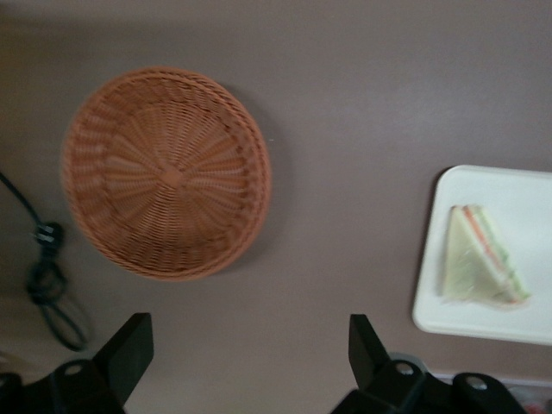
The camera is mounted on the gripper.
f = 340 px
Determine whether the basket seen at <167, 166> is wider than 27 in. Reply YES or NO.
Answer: NO
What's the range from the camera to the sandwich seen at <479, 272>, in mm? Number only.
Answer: 514
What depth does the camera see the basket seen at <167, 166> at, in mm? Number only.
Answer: 495
